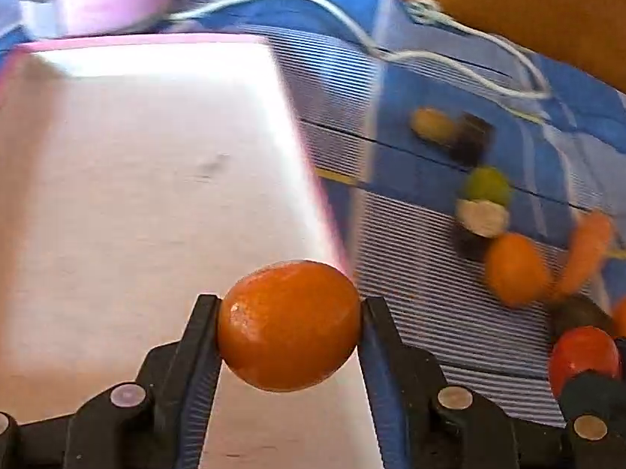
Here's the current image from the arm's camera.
Which direction on screen, down or up, brings the pink-rimmed tray at (124, 176) to the orange at (290, 319)?
Down
Compared to the fruit at (582, 350), is the pink-rimmed tray at (124, 176) more to the left or to the right in this photo?
Left
Consider the fruit at (582, 350). Is the orange at (290, 319) to its right or its left in the image?
Left
Looking at the gripper camera image, is the orange at (290, 319) narrower than 0.6 in? Return a boolean.
False
